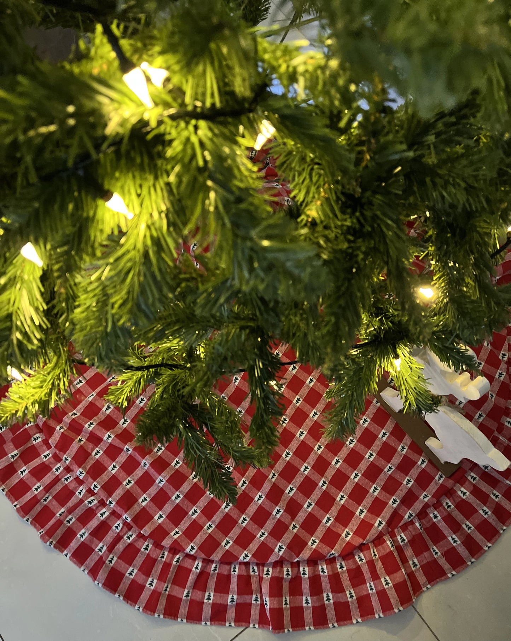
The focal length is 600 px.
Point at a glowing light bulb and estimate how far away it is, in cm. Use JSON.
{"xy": [138, 85], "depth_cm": 30.5}
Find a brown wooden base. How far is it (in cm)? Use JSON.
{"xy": [416, 431], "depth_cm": 91.7}
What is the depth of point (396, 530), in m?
0.877
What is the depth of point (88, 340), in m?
0.360
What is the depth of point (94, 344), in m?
0.363
